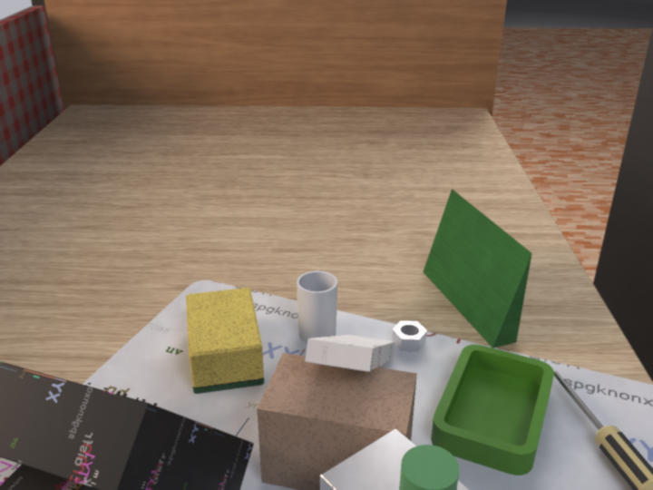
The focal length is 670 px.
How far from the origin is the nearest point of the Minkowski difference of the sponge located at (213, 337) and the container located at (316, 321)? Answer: About 38 mm.
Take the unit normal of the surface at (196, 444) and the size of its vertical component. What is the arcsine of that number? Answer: About 0°.
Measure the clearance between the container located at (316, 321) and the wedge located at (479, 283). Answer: About 121 mm.
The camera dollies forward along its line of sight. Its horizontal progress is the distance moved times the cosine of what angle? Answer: About 29°.
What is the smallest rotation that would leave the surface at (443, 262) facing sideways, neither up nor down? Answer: About 15°.
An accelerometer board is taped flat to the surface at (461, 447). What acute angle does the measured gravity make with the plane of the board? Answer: About 0°.
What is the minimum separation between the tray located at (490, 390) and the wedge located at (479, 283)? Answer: About 26 mm.
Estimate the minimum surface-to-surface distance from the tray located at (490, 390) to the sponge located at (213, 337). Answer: About 139 mm.
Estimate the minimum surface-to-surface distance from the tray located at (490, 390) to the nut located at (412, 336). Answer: About 39 mm.
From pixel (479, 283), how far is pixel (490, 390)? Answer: About 111 mm.
